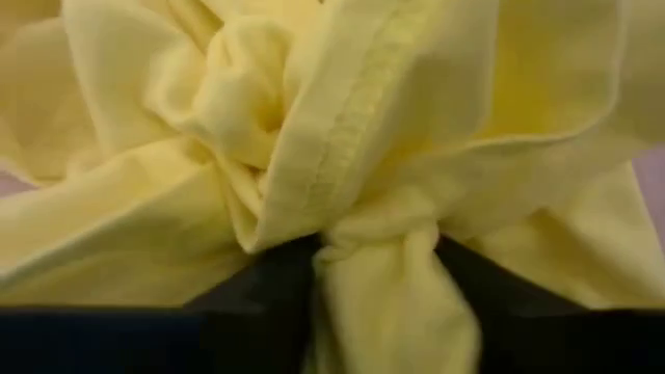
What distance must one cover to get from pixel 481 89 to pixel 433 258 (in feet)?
0.133

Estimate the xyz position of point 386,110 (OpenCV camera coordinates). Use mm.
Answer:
(11, -16, 69)

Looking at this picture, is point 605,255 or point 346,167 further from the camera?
point 605,255

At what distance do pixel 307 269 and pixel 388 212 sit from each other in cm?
2.3

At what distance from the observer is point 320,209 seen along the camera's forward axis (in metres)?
0.076

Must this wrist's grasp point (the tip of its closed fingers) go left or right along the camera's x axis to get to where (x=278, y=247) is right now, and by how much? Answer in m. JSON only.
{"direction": "left", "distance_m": 0.023}

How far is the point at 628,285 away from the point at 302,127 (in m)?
0.107

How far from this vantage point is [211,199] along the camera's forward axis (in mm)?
84

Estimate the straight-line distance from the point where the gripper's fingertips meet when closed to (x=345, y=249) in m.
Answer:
0.031

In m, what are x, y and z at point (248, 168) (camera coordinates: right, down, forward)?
(-0.021, -0.005, 0.087)

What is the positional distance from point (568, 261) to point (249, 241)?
0.094 meters

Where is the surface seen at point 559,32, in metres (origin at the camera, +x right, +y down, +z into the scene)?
(0.055, -0.038, 0.081)

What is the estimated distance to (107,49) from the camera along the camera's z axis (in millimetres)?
95

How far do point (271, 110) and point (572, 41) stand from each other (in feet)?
0.248

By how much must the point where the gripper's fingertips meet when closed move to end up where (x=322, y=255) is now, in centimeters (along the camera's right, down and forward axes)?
(-1.3, -0.3, -3.0)

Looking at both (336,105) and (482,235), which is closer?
(336,105)

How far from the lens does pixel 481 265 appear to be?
7.4cm

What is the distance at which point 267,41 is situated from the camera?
0.284 feet

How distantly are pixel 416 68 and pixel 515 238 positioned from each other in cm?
6.5

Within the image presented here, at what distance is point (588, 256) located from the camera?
0.099 metres

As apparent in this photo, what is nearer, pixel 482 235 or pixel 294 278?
pixel 294 278

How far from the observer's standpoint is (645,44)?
0.083 metres

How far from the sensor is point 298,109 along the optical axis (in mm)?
69

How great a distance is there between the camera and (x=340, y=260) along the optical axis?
0.260ft
